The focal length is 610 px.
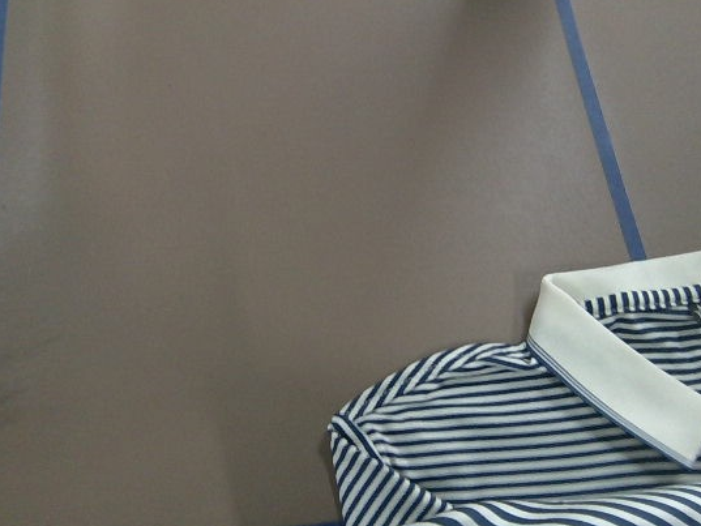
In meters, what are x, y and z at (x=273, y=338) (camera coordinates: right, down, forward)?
(-0.035, 0.035, 0.278)

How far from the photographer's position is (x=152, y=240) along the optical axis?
0.297 metres

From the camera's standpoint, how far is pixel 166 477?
0.257 metres

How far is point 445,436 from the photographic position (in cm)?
26.4

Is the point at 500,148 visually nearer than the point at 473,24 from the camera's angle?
Yes

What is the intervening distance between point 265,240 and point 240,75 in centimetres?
10.0

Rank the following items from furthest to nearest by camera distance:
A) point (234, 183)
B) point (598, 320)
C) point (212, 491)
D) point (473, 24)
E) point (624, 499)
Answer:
point (473, 24), point (234, 183), point (598, 320), point (212, 491), point (624, 499)

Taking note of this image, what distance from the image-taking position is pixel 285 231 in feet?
0.974

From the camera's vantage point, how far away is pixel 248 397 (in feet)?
0.880

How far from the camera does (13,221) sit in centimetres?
30.4

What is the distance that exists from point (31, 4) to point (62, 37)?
3.2 cm

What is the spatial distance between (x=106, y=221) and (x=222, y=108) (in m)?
0.084

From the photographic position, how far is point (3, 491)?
25.8 centimetres

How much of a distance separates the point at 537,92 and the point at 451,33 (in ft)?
0.191

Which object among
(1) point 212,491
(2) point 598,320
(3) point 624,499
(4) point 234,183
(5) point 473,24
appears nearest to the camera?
(3) point 624,499

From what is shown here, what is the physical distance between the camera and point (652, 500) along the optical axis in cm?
23.1

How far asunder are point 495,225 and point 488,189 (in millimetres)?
20

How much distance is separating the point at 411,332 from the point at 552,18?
0.202 m

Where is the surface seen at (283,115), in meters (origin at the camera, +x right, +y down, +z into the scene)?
(-0.035, -0.078, 0.322)

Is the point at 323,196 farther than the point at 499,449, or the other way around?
the point at 323,196

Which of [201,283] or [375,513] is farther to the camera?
[201,283]

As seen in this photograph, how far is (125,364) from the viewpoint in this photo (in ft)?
0.904

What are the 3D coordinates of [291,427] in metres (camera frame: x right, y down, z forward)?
(-0.026, 0.072, 0.264)
